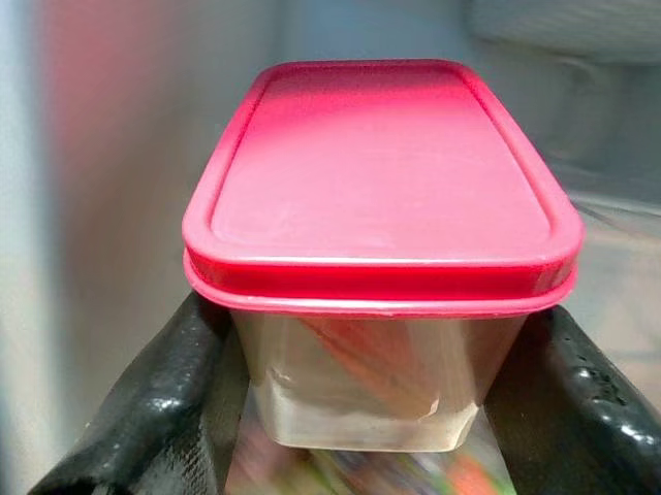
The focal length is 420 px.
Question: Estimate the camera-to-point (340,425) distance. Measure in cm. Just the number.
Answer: 9.3

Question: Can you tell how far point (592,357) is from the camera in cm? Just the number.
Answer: 6.4

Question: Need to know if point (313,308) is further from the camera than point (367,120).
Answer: no

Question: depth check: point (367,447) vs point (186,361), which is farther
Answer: point (367,447)

